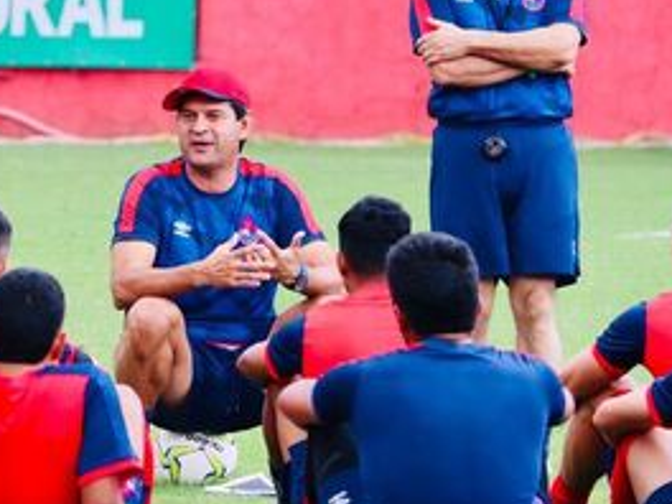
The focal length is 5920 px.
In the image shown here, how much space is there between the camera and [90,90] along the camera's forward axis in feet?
177

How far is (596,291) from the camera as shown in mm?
32389

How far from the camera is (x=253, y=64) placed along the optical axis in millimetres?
53987

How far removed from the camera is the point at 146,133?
5372 centimetres

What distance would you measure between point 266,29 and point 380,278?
121 feet

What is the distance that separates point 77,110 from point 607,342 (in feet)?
122

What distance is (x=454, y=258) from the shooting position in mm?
14511

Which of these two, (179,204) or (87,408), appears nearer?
(87,408)

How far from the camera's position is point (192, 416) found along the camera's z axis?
20717 mm

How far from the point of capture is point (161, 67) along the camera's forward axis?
177 ft

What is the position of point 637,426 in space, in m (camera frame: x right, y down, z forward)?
(0.79, 0.45, 15.46)

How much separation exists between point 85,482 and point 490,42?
7.12 metres

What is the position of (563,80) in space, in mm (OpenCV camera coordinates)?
(851, -642, 22132)

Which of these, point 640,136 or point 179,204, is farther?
point 640,136

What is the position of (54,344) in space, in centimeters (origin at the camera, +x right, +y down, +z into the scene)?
(-71, 23, 1489)

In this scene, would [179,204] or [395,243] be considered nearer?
[395,243]

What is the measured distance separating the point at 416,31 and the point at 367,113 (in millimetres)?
31447

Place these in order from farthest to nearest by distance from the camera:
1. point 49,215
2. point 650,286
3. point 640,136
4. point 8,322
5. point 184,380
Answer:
point 640,136
point 49,215
point 650,286
point 184,380
point 8,322

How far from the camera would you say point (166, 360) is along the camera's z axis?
2015 cm

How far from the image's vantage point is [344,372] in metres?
14.9

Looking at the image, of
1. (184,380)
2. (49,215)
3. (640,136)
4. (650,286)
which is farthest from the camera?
(640,136)

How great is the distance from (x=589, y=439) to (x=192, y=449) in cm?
322

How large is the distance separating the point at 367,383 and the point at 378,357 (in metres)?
0.14
